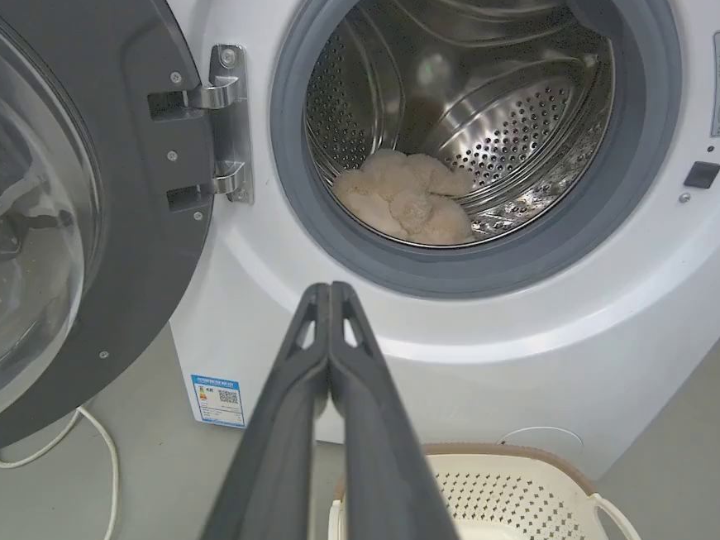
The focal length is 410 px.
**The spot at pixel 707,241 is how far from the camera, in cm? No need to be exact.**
37

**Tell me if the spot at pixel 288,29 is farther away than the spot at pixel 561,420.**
no

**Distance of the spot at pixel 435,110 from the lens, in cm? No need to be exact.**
67

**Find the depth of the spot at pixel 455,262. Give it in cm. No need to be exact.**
47

